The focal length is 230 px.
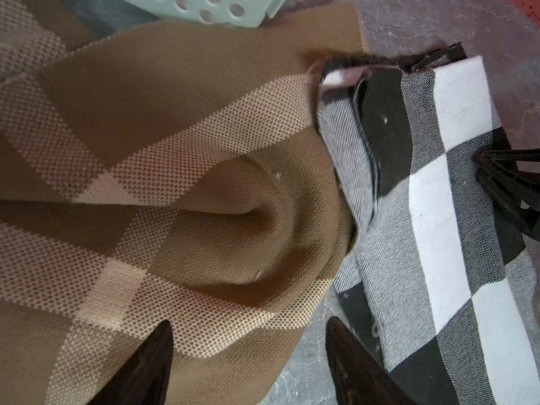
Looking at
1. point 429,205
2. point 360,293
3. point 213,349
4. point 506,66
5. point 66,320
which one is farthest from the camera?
point 506,66

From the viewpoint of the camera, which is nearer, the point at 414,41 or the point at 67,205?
the point at 67,205

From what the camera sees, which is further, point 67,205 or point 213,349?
point 213,349

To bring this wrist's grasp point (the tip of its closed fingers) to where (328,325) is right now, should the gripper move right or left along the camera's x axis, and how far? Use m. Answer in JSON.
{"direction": "right", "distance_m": 0.032}

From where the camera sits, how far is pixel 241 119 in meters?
0.135

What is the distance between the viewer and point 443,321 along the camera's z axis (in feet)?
0.880

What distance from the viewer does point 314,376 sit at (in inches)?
7.69

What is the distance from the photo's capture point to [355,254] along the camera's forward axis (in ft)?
0.690

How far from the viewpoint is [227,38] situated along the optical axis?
0.135 meters

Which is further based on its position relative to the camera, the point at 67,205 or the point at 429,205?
the point at 429,205

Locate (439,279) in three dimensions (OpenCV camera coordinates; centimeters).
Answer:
(18.2, 7.8, 26.4)

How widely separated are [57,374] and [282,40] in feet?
0.700

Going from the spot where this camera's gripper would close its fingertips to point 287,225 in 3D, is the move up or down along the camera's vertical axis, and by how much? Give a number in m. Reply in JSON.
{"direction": "up", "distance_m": 0.036}

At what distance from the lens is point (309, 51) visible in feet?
0.514

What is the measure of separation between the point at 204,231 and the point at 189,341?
58 mm

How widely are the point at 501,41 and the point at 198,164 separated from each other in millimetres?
480

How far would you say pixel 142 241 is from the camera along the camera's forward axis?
0.121 meters

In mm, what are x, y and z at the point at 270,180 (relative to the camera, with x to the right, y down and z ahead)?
(0, -13, 143)

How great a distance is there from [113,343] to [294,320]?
0.106m

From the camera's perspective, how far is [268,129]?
0.139m

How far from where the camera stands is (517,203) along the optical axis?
0.906 feet

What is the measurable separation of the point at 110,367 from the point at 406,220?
10.20 inches

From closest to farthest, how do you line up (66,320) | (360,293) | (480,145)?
1. (66,320)
2. (360,293)
3. (480,145)

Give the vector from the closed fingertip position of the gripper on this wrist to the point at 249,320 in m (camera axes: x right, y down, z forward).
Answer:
(-0.004, 0.018, 0.043)

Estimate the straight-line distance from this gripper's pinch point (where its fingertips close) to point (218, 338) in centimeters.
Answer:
4.8

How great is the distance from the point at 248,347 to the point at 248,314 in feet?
0.066

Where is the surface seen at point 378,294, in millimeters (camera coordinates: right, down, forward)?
(100, 80, 222)
